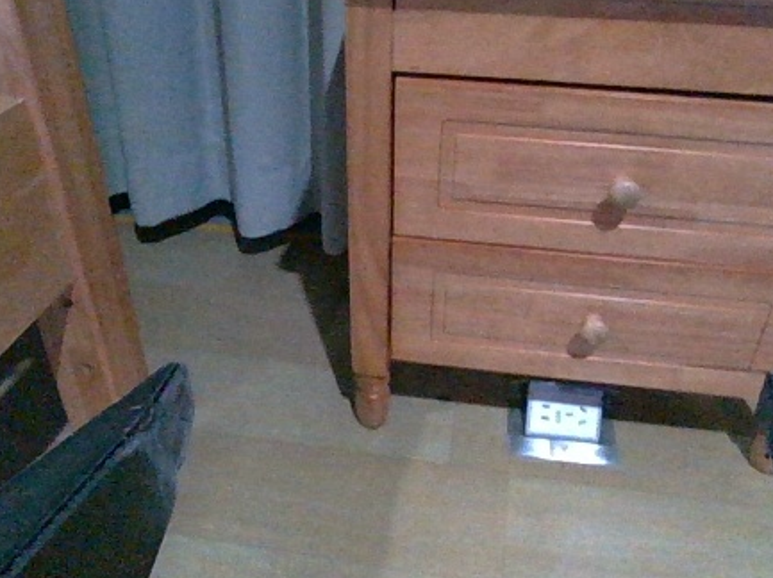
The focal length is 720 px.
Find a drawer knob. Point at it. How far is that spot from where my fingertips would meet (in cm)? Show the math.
Where the fingertips would meet: at (470, 395), depth ~ 10.2 cm
Drawer knob: at (625, 195), depth ~ 53.0 cm
Ahead = object depth - fingertip depth = 53.0 - 10.2 = 42.8 cm
Right of the fingertips ~ 15.3 cm
Down from the fingertips ~ -5.9 cm
Total distance = sqrt(ahead**2 + right**2 + down**2) = sqrt(42.8**2 + 15.3**2 + (-5.9)**2) = 45.8 cm
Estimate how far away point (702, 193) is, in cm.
51.7
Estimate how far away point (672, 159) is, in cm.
51.0
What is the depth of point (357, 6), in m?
0.484
